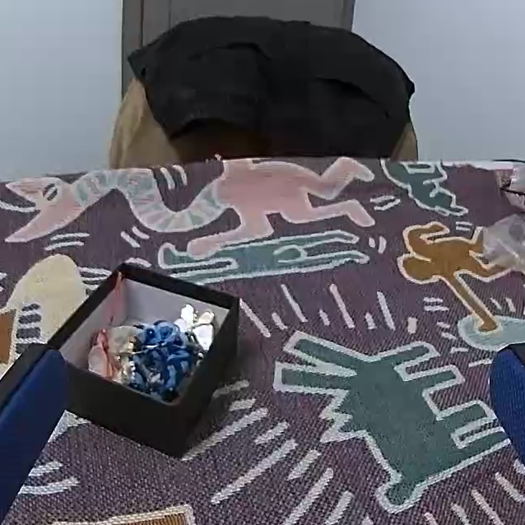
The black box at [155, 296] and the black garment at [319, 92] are 52.8 cm apart.
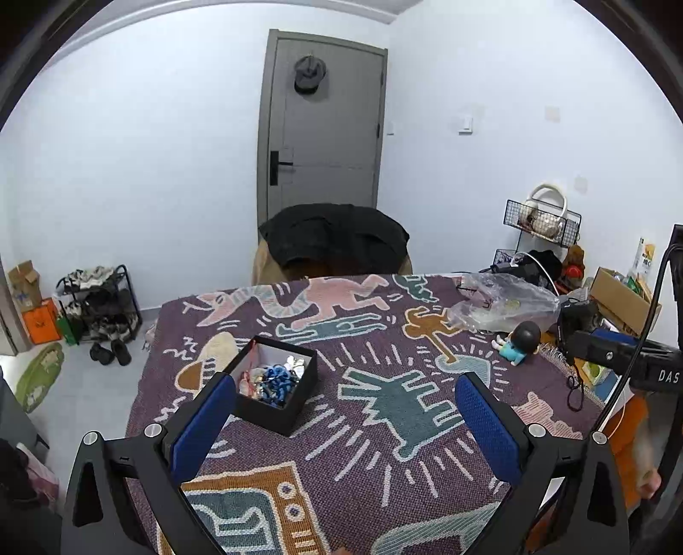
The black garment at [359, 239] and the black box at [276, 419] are 64.3 cm apart.
